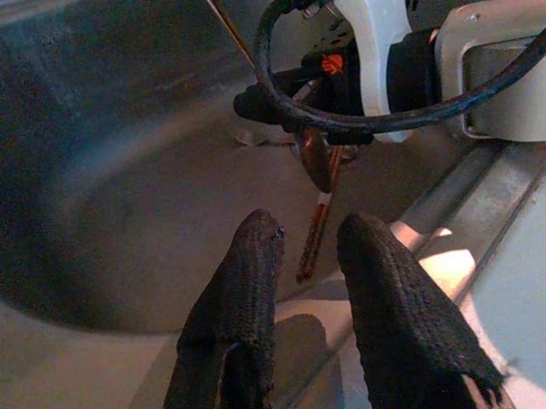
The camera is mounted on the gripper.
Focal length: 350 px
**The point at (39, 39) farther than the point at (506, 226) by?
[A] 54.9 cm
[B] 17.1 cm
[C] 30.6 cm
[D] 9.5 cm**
B

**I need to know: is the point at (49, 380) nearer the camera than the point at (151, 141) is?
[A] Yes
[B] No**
A

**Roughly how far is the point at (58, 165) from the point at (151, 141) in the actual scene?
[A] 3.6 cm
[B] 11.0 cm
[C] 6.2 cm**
B

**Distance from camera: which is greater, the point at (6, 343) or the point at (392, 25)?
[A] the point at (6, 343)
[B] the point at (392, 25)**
B

